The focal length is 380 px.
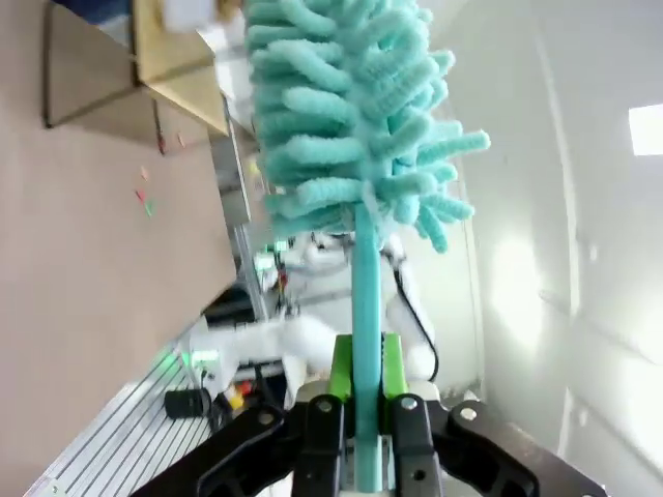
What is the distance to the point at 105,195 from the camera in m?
0.516

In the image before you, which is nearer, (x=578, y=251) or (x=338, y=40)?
(x=338, y=40)

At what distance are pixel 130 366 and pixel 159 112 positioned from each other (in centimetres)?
57.6

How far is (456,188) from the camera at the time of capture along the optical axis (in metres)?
3.645

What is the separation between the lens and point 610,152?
148.9 centimetres

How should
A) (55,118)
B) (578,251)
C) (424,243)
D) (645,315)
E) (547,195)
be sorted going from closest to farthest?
1. (55,118)
2. (645,315)
3. (578,251)
4. (547,195)
5. (424,243)

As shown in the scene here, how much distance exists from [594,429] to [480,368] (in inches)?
84.31

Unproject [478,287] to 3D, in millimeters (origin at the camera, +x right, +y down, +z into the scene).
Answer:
(1548, 344, 3776)

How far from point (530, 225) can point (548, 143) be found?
67.9 centimetres

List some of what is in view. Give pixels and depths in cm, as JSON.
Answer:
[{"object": "turquoise fluffy duster", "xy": [352, 124], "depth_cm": 11.4}]

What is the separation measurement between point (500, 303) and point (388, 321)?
8.510 feet

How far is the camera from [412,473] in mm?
79

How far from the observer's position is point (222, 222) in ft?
3.760

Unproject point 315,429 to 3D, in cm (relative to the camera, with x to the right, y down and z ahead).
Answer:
(-0.4, 4.7, 9.3)

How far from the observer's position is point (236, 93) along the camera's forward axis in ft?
5.902

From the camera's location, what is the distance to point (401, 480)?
3.06 inches

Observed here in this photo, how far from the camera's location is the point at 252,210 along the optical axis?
2088mm

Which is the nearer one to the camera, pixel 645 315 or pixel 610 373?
pixel 645 315
